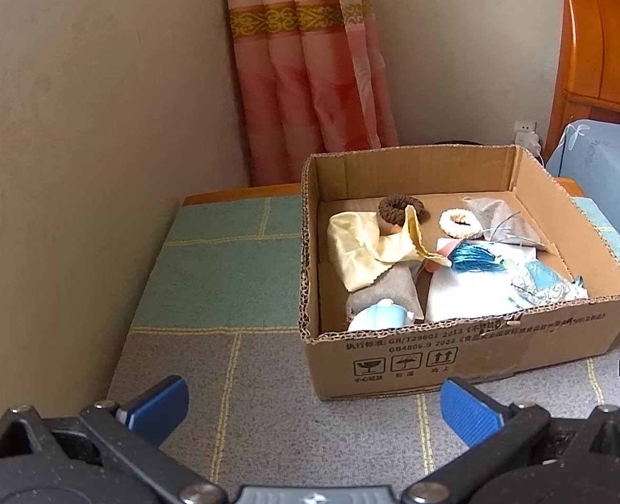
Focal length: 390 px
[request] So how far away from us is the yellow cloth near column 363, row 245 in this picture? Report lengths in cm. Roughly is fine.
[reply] Around 33 cm
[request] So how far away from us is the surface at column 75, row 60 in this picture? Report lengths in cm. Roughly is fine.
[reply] Around 28 cm
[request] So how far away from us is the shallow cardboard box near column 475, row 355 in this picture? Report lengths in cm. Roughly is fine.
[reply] Around 24 cm
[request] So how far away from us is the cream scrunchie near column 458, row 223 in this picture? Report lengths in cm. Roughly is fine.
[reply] Around 39 cm
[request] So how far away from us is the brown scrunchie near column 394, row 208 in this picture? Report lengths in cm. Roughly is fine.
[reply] Around 42 cm
